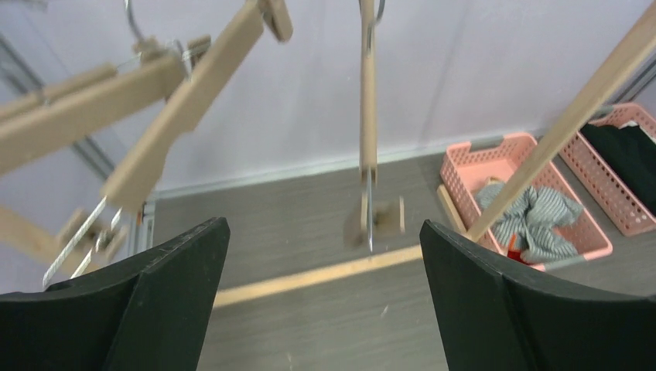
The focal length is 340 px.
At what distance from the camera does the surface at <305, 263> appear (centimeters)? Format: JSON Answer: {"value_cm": 66.2}
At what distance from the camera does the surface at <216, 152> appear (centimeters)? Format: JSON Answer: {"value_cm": 69.9}
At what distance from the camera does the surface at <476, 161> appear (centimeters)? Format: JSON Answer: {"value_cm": 78.0}
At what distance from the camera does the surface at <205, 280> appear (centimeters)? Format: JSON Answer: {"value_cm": 12.3}
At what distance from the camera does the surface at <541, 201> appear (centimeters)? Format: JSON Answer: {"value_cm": 61.9}
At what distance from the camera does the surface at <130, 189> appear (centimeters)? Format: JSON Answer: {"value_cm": 19.5}
